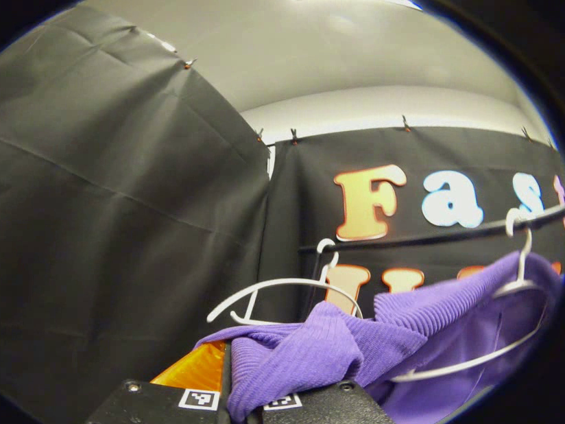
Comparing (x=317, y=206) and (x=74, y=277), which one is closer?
(x=74, y=277)

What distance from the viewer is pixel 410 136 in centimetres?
83.3

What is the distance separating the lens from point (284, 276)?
0.82m

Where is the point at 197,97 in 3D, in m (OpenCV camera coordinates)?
(-0.283, -0.488, 0.663)

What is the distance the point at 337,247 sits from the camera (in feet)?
1.36

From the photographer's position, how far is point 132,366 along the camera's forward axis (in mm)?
323

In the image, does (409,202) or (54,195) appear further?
(409,202)

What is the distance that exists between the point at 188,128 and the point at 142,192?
1.010ft

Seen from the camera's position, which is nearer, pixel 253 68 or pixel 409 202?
pixel 409 202

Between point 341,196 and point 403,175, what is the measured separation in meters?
0.28

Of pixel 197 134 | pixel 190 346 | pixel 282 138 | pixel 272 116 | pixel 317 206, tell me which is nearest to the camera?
pixel 190 346

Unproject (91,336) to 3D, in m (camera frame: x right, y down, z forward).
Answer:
(-0.410, 0.314, 0.266)

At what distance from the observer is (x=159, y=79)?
0.49 m

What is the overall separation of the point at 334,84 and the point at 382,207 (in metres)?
1.99

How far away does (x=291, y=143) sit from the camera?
3.888 feet

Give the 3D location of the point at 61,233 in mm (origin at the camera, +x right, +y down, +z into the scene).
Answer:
(-432, 38, 265)

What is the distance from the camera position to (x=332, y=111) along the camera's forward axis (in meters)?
1.99

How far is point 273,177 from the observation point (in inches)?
43.78

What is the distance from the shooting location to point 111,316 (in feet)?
1.09

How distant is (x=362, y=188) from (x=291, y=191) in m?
0.33

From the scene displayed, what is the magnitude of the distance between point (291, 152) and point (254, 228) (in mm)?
535

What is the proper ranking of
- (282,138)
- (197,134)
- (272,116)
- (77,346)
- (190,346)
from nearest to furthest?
(77,346), (190,346), (197,134), (282,138), (272,116)

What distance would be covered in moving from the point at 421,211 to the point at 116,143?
942 millimetres
